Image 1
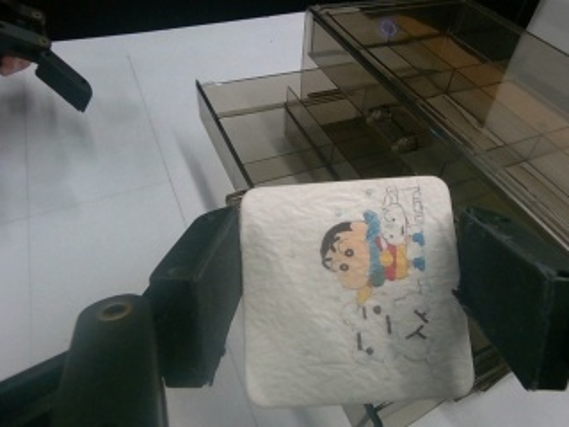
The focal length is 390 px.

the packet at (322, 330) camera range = 3.2 inches
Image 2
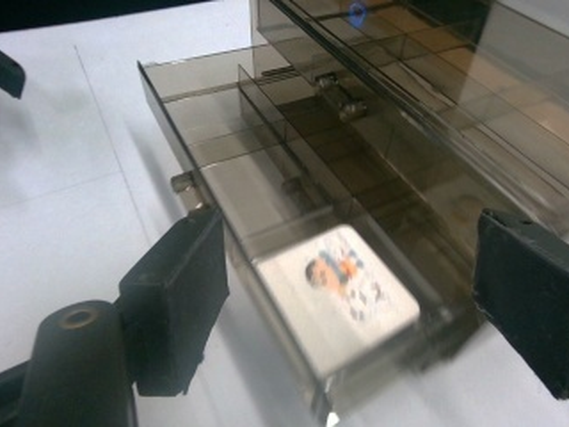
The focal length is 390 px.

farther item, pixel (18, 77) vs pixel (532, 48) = pixel (18, 77)
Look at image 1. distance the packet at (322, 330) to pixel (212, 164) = 9.4 inches
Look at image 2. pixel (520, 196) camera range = 3.9 inches
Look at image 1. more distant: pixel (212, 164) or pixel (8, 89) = pixel (8, 89)
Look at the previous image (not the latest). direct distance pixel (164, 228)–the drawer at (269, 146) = 3.8 inches
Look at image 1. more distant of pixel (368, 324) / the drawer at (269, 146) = the drawer at (269, 146)
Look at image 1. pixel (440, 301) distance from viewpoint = 3.1 inches
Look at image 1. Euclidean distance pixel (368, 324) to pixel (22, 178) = 11.6 inches
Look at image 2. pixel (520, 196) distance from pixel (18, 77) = 12.1 inches
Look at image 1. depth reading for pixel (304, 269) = 3.3 inches
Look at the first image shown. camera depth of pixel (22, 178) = 11.3 inches
